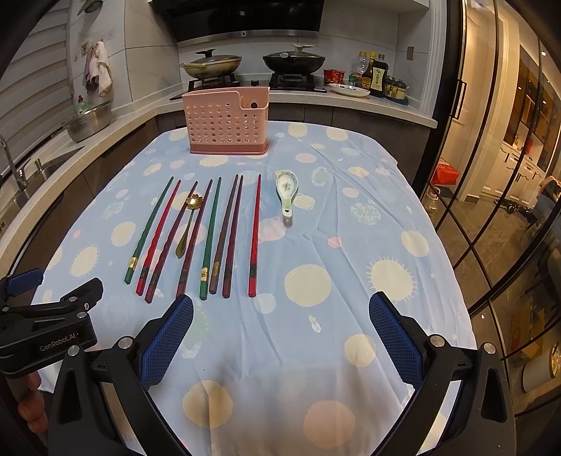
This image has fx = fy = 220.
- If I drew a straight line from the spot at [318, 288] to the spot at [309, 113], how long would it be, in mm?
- My estimate is 813 mm.
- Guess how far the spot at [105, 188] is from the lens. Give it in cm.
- Estimated at 36.4 cm.
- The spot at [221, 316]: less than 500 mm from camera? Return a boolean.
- true
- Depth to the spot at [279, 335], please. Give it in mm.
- 193 mm, roughly.
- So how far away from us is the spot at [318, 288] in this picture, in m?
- Maybe 0.231 m.
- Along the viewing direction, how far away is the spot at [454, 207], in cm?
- It's 164.9 cm away.
